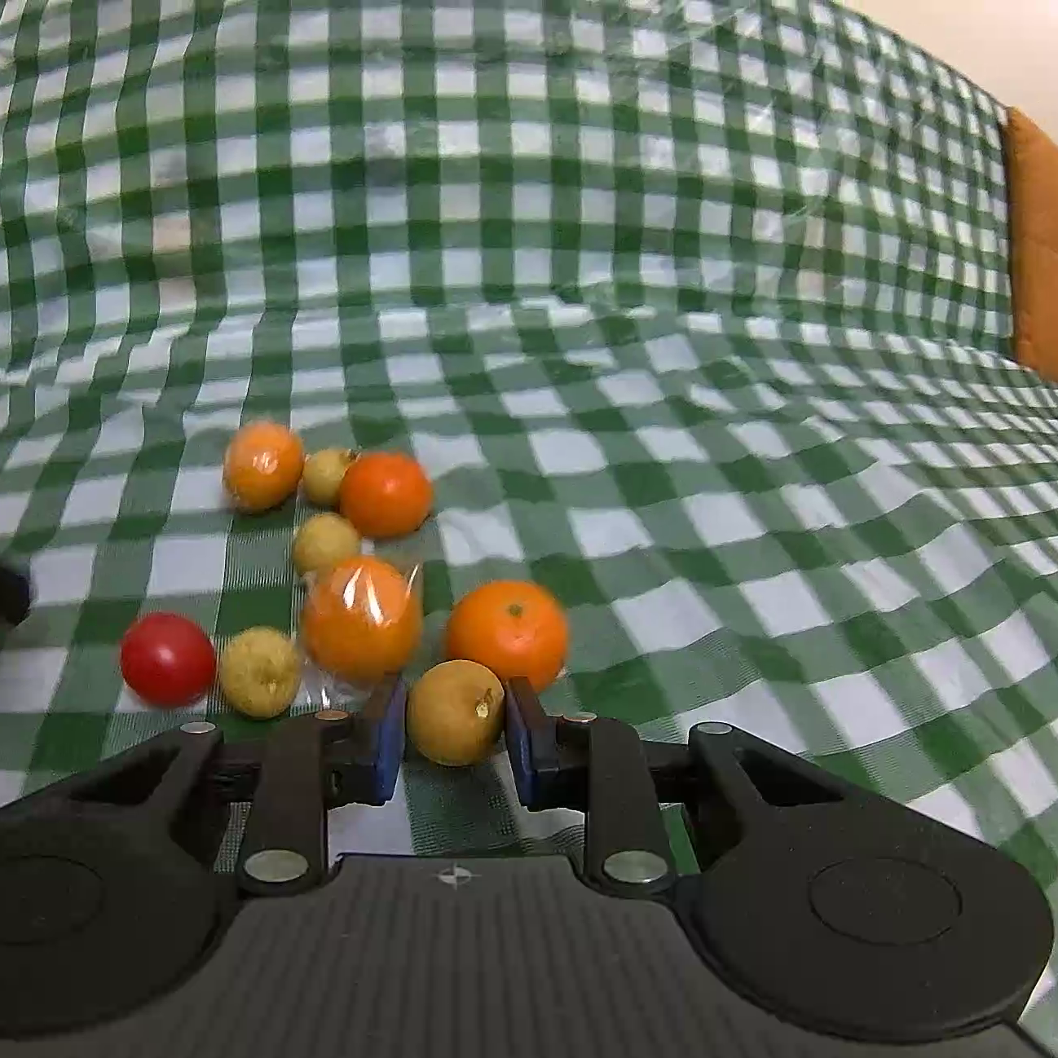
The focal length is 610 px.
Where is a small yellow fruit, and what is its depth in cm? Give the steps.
Pixel: (455, 707)
Opposite edges: (452, 767), (457, 660)
Apparent size = sqrt((457 - 452)^2 + (767 - 660)^2) = 107 px
True size: about 2.5 cm
Depth = focal length * true size / apparent size = 610 * 2.5 / 107 = 14.3 cm
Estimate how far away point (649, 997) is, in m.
0.038
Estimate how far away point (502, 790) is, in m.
0.159
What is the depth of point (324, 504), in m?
0.261
